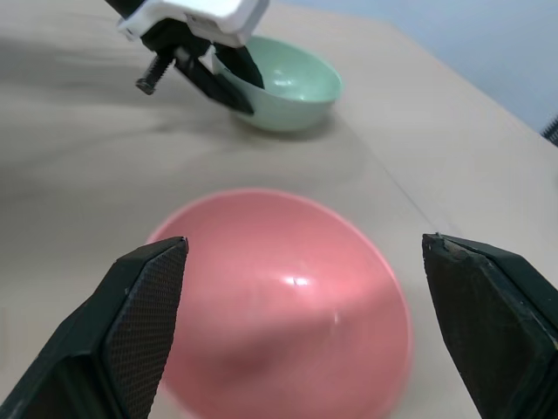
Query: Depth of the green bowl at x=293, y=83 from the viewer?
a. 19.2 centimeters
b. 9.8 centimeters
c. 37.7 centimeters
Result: c. 37.7 centimeters
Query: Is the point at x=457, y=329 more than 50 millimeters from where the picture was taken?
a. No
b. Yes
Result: b. Yes
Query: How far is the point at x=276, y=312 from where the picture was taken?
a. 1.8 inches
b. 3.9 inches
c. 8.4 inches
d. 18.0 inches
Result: c. 8.4 inches
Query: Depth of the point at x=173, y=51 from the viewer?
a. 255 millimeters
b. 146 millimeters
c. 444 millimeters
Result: a. 255 millimeters
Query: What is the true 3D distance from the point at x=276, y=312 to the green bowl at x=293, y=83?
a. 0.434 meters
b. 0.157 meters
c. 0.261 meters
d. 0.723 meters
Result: c. 0.261 meters
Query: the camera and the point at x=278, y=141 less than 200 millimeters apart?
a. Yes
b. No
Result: b. No
